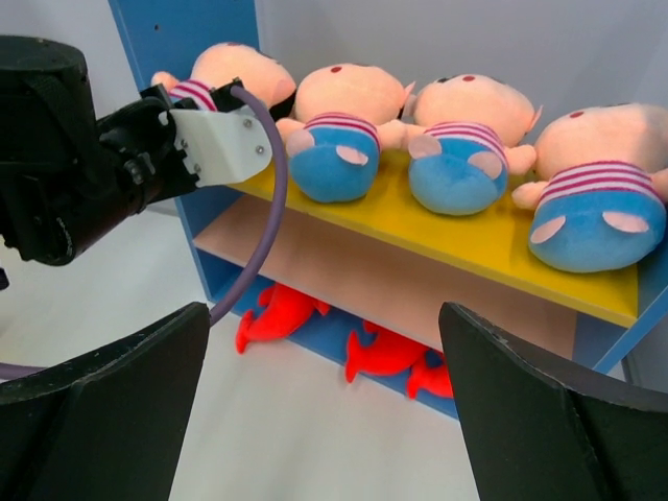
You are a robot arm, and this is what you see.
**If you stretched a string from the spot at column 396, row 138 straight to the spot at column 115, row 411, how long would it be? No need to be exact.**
Around 14 in

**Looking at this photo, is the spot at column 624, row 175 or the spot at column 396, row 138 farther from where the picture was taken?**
The spot at column 396, row 138

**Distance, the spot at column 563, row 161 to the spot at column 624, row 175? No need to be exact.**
Around 2 in

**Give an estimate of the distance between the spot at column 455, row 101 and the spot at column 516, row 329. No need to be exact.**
Around 10 in

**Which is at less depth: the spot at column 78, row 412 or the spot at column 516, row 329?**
The spot at column 78, row 412

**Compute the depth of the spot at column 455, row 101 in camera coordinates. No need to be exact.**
Around 15 in

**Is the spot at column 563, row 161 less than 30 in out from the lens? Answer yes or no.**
Yes

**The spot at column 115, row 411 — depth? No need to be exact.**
Around 3 in

